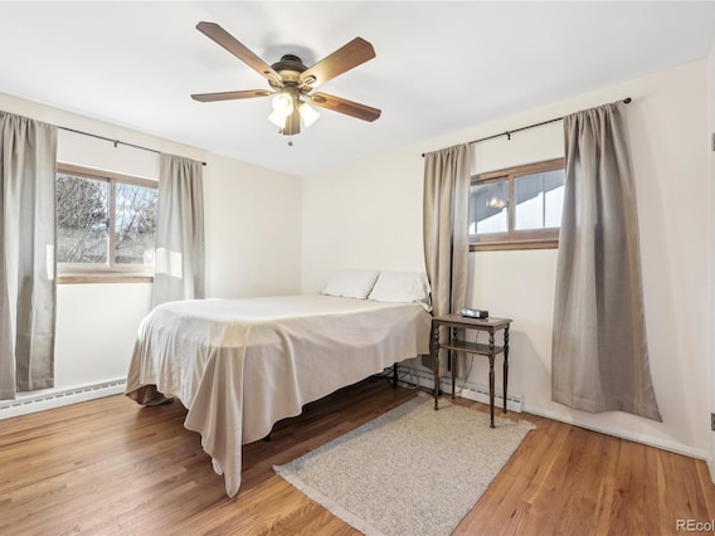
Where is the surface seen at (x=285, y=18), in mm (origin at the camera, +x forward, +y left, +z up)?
(1650, 370, 1275)

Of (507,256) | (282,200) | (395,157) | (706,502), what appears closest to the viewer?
(706,502)

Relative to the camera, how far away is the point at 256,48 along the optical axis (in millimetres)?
1884

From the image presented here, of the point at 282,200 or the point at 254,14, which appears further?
the point at 282,200

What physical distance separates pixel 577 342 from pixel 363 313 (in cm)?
147

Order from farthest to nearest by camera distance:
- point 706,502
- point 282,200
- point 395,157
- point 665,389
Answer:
point 282,200, point 395,157, point 665,389, point 706,502

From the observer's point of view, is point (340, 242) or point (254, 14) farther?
point (340, 242)

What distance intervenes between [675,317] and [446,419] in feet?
5.25

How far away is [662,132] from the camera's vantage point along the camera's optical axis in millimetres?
2083

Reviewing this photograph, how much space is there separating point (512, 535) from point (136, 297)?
329 centimetres

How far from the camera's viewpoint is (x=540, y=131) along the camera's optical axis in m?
2.55

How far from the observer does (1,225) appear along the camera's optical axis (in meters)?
2.32

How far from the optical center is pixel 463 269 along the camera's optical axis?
285cm

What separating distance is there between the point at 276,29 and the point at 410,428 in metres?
2.60

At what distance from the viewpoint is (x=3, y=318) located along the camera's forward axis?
2.29 metres

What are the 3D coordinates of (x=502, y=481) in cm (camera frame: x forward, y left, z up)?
(171, -76, -112)

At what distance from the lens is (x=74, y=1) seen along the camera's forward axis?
5.14 feet

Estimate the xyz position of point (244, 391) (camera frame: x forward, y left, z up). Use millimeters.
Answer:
(1652, 577, -635)

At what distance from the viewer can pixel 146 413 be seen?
97.4 inches

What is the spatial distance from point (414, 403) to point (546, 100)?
2.60 meters

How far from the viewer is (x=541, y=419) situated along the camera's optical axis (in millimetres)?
2441

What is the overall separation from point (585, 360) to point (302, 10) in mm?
2661

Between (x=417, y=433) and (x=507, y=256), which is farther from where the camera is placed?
(x=507, y=256)
